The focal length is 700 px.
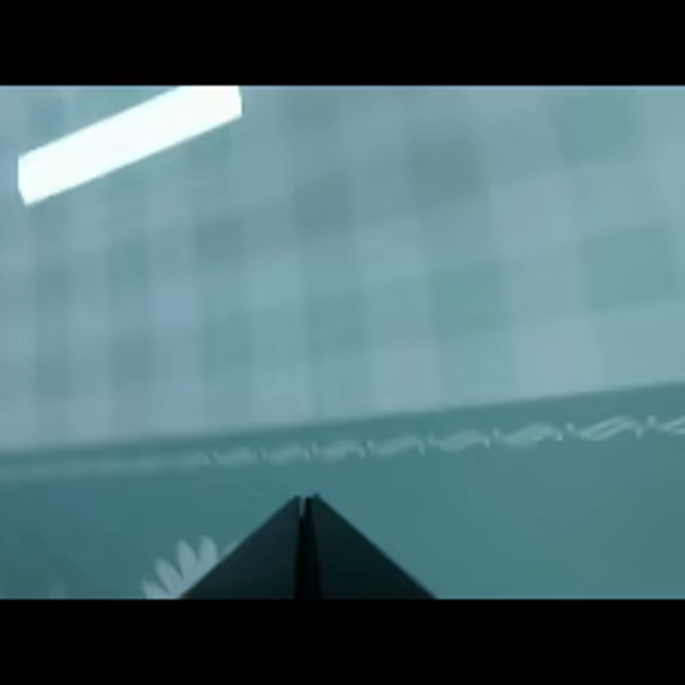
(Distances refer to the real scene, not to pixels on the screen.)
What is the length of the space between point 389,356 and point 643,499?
14.2cm

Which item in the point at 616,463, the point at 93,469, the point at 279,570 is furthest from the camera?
the point at 93,469

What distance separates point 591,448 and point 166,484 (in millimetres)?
256

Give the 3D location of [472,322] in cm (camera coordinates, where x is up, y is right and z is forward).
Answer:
(3.0, 9.0, 36.2)

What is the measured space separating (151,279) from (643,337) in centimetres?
30.0

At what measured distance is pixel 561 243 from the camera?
1.129 feet

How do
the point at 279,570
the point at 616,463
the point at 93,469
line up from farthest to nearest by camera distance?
the point at 93,469 > the point at 616,463 > the point at 279,570

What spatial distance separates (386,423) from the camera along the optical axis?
1.252 feet

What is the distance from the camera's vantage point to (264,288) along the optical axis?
0.43 meters

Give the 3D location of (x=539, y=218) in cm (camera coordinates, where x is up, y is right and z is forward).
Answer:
(8.1, 12.1, 35.0)

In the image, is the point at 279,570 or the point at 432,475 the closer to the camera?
the point at 279,570

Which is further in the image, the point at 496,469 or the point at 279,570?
the point at 496,469

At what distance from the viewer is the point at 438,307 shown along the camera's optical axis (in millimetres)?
372

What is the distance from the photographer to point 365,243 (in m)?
0.40

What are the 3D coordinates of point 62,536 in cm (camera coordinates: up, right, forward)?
(-10.8, -16.3, 48.6)

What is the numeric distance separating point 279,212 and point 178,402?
13.6 cm

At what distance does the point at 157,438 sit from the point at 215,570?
0.32 meters

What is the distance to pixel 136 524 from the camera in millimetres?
462

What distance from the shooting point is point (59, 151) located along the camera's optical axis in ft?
1.70

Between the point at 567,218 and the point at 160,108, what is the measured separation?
279 millimetres

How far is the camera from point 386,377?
0.38 metres

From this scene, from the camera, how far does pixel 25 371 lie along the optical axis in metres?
0.51
